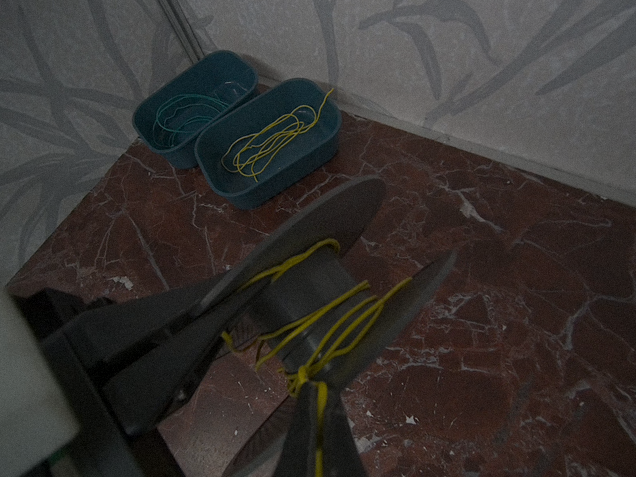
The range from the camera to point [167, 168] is 0.55 m.
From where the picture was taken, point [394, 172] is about 0.47 m away.
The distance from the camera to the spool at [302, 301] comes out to 0.16 m.
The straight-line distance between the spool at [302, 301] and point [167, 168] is 0.51 m.
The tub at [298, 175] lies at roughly 0.47 m from the camera.
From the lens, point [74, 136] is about 0.55 m away.
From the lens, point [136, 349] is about 0.11 m away.
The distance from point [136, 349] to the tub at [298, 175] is 0.39 m.
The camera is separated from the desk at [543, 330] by 0.35 m.
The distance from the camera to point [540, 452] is 0.30 m.
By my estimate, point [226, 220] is 0.48 m from the camera.
